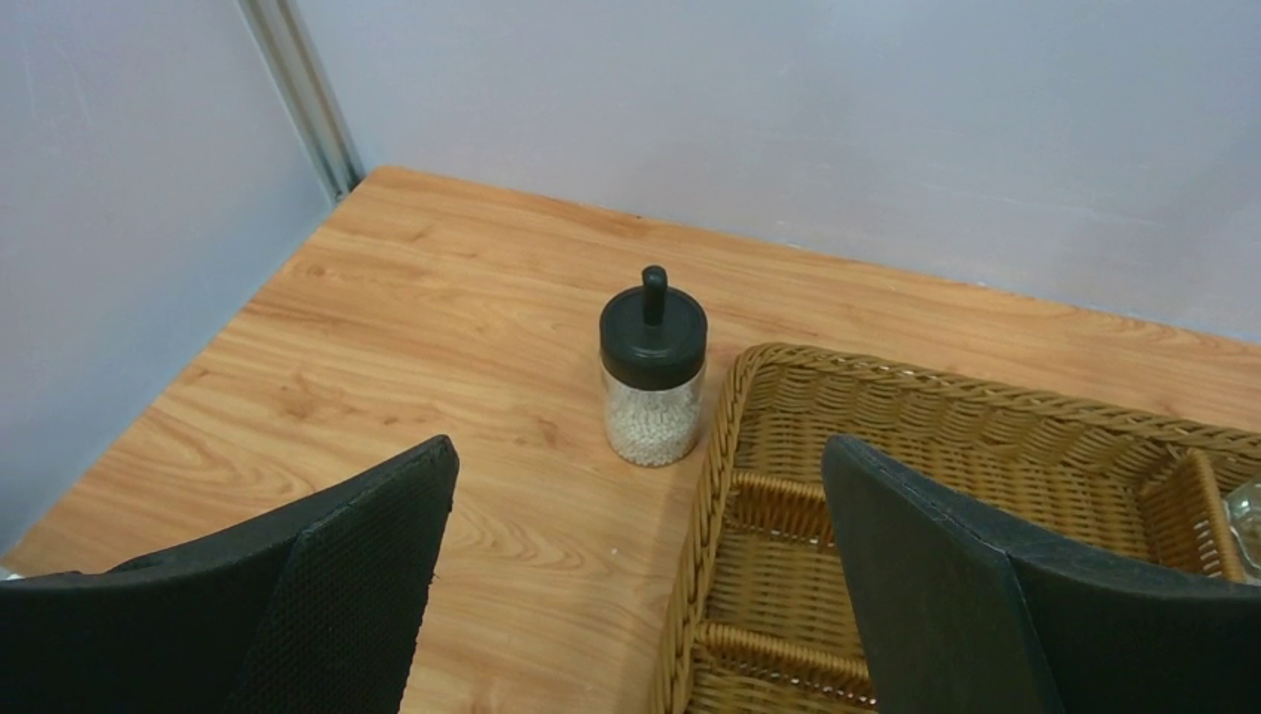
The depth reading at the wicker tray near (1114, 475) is 405 mm.
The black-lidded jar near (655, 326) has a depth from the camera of 358 mm.
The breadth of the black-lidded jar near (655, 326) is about 58 mm.
